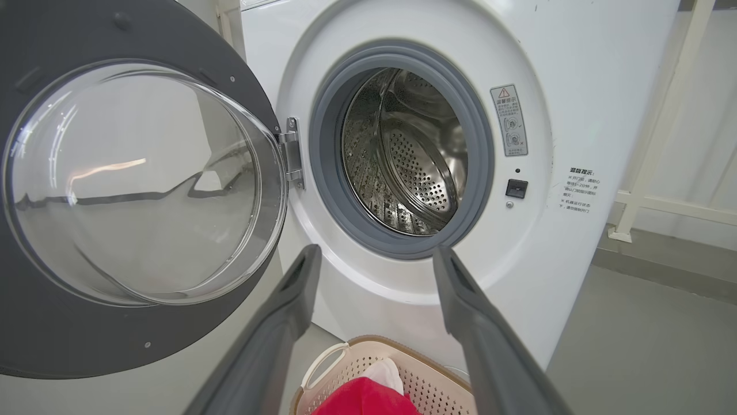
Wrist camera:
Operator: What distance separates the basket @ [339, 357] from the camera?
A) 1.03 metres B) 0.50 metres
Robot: B
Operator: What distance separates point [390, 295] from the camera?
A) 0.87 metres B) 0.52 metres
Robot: B
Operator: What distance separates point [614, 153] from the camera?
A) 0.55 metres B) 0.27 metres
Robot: B
